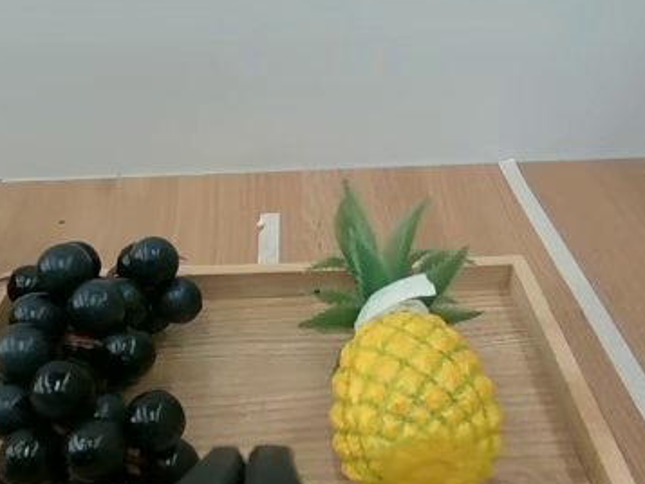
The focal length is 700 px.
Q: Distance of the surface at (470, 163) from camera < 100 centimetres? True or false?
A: True
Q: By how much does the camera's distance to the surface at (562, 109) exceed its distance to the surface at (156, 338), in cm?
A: 15.3
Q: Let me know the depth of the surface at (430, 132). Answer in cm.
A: 48.3
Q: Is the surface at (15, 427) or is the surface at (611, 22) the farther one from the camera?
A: surface at (611, 22)
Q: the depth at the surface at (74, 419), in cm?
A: 23.0
